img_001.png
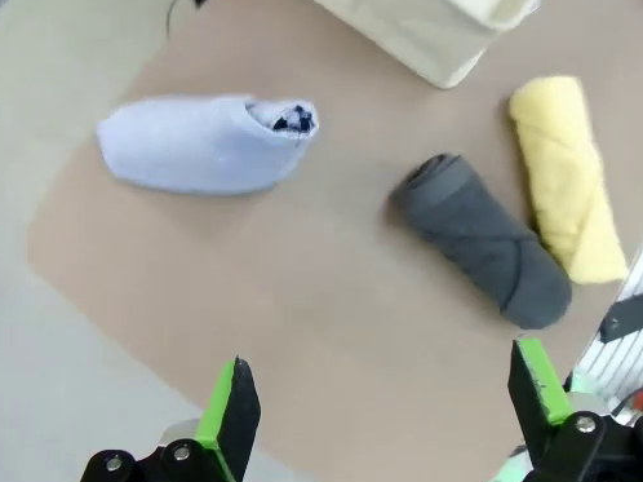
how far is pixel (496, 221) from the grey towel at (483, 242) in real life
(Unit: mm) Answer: About 22 mm.
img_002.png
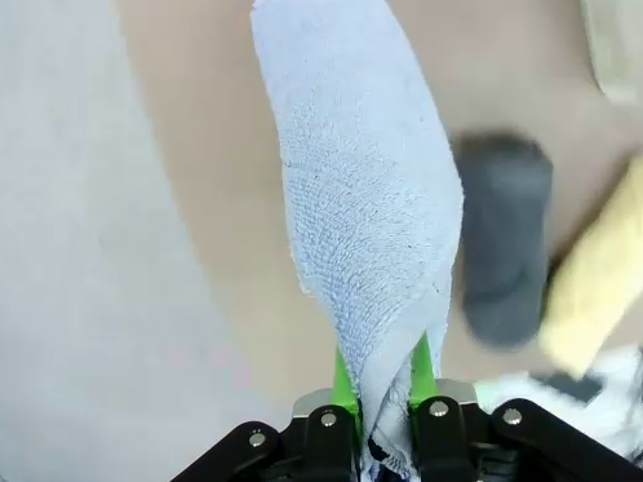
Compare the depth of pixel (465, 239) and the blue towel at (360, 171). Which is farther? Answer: Pixel (465, 239).
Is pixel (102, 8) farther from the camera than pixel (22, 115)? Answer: No.
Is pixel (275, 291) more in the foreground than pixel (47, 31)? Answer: Yes.
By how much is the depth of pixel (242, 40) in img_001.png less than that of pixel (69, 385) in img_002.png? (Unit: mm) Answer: 1479 mm.
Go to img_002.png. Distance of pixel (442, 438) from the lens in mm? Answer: About 95 mm.
